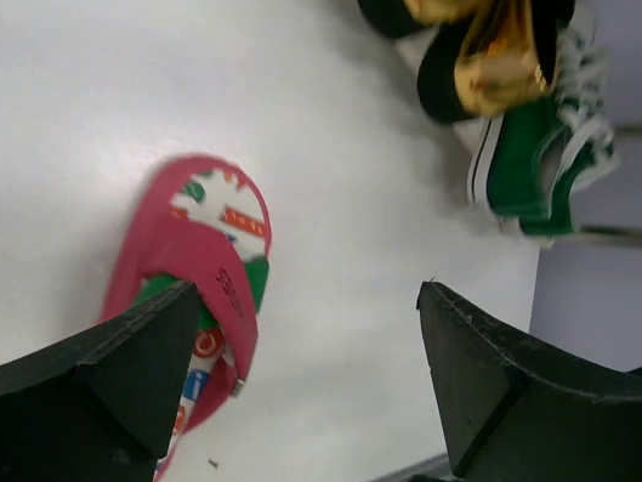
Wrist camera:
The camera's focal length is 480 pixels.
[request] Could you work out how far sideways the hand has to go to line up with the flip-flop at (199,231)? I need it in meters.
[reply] left: 0.074
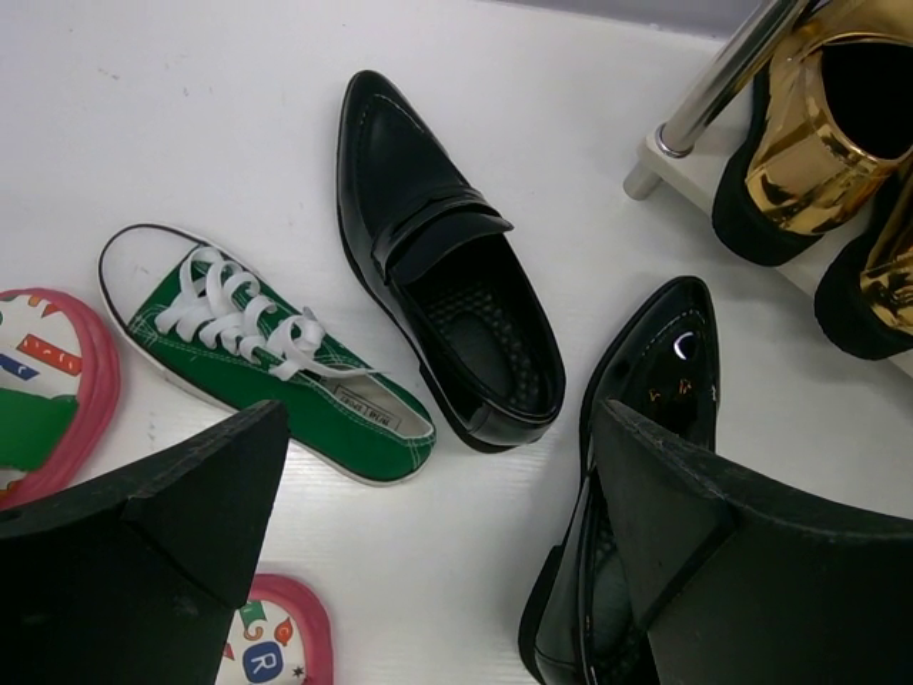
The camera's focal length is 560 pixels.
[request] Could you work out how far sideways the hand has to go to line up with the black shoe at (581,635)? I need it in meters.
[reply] right: 0.069
